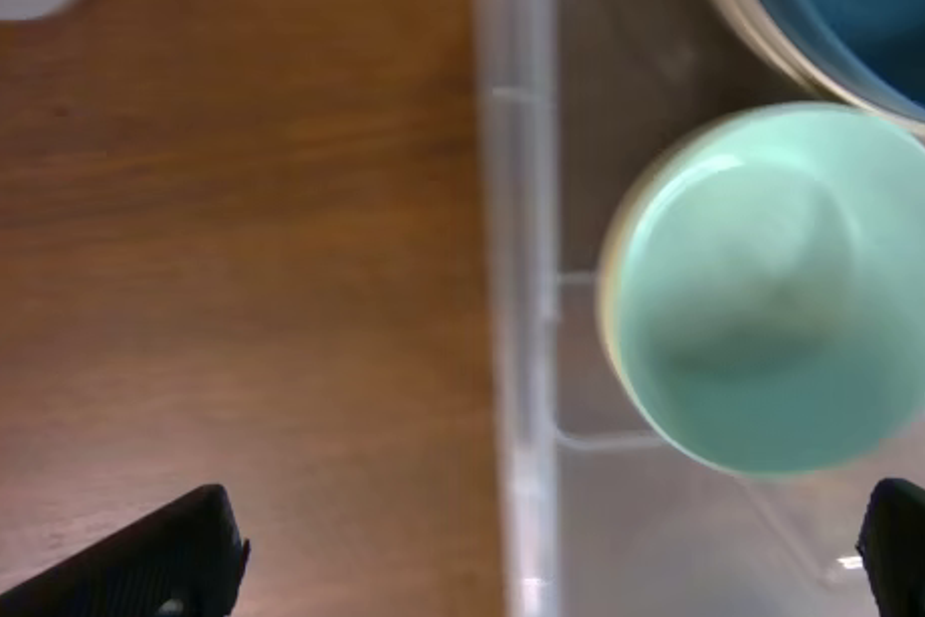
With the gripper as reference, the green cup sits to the right.
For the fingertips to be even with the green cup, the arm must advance 6 inches.
